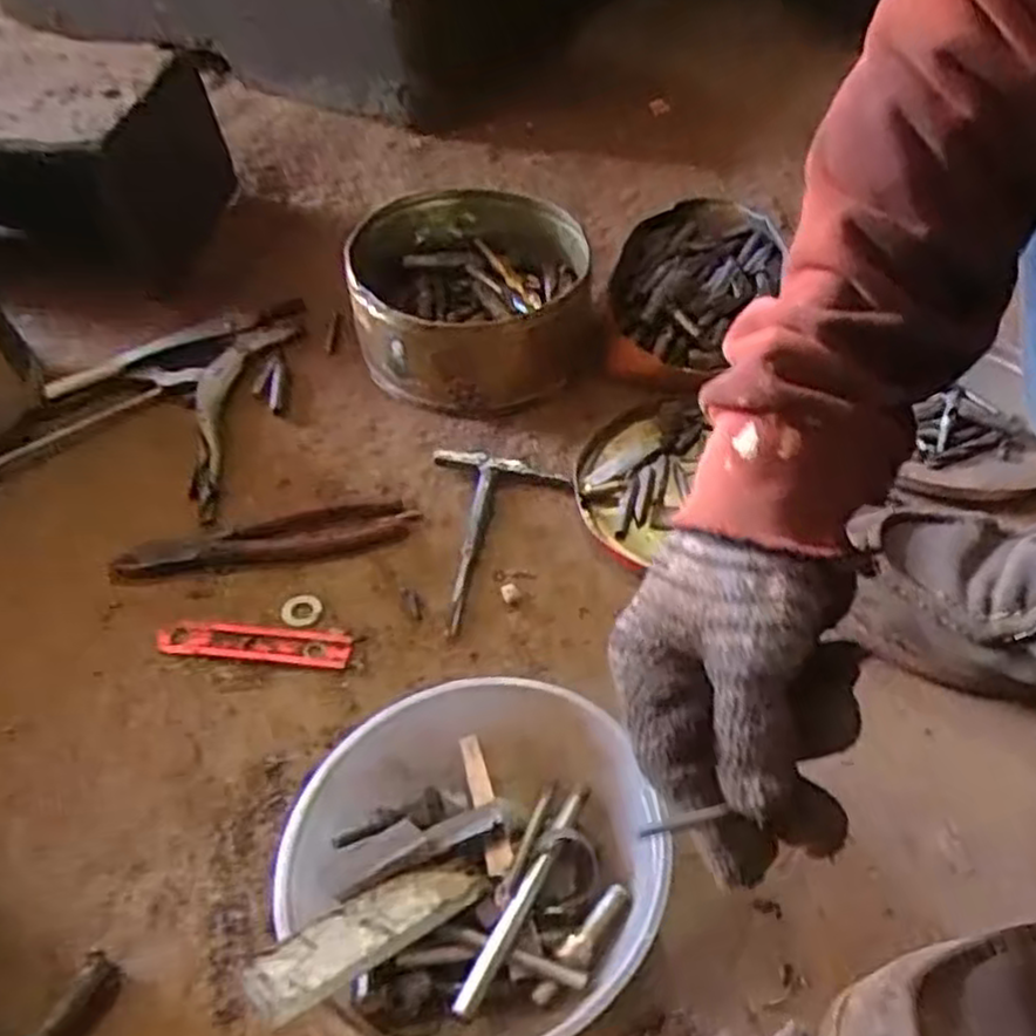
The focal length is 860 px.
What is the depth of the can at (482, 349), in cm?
69.9
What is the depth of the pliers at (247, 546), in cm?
56.2
